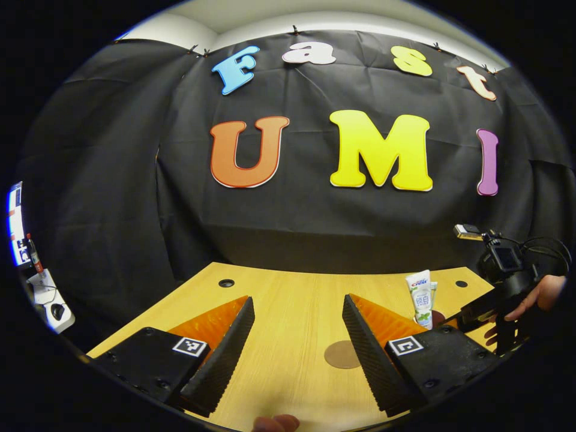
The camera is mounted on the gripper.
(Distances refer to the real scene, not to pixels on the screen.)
Let me check the distance from the spot at pixel (x=185, y=164) to the spot at pixel (x=278, y=265). Tell me briefly. -> Around 536 mm, point to point.
Let me check the distance from the spot at pixel (x=336, y=262) to the spot at pixel (x=255, y=303). Tell me briefly. -> Around 302 mm, point to point.
Let me check the distance from the spot at pixel (x=342, y=262) to the spot at pixel (x=330, y=314). Tell me briefly. -> Around 235 mm, point to point.
How far off is the spot at pixel (x=446, y=124) from whoever took this picture? Answer in a sentence. -> It's 435 mm away.
please estimate depth for the spot at pixel (x=255, y=303)
Answer in a sentence. -> That's 432 mm.
How much distance separates the camera from the spot at pixel (x=185, y=164)? Tell me briefly. -> Estimated at 618 mm.
Work out whether the spot at pixel (x=342, y=262) or the spot at pixel (x=330, y=314) is the more distant one. Tell me briefly. -> The spot at pixel (x=342, y=262), I'd say.
Find the depth of the spot at pixel (x=336, y=262). Tell me briefly. -> 594 mm, roughly.
